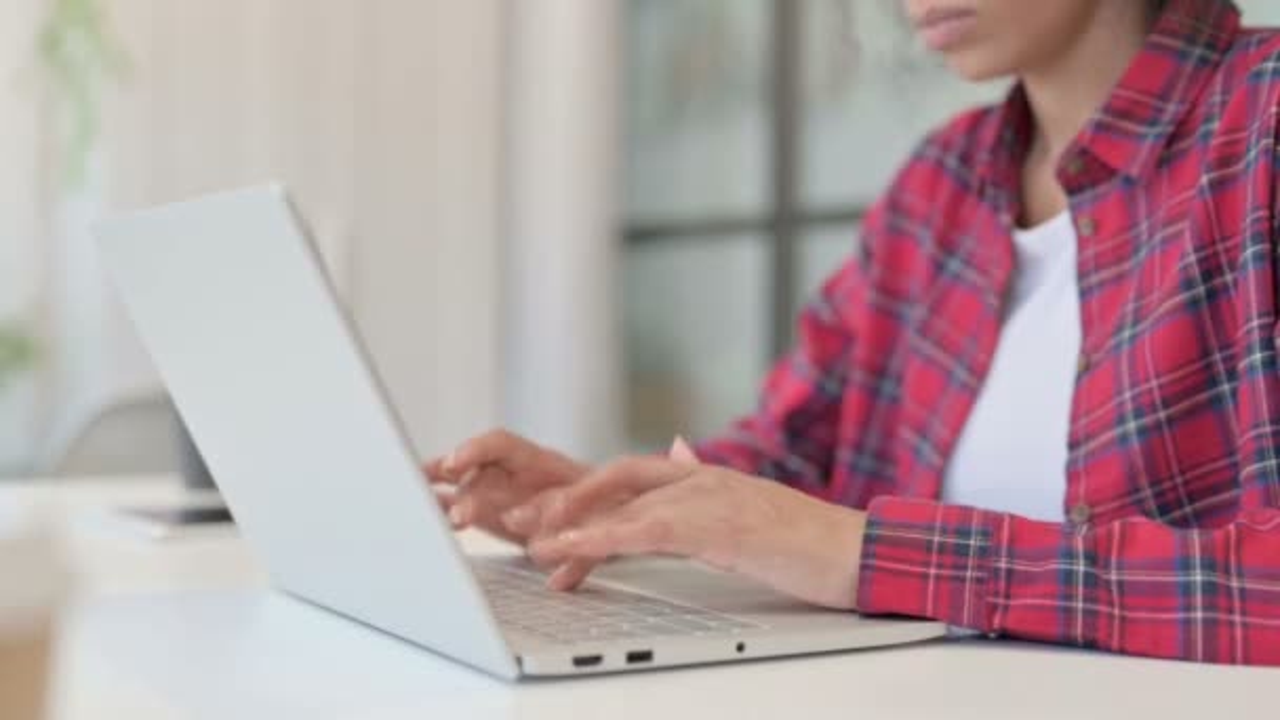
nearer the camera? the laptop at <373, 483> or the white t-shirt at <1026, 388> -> The laptop
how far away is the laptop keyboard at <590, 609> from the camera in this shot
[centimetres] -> 108.9 centimetres
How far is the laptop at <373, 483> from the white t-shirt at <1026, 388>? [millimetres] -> 550 millimetres
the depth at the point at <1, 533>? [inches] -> 25.3 inches
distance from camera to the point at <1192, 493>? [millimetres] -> 1268 millimetres
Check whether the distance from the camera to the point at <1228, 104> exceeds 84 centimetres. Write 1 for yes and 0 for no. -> 1
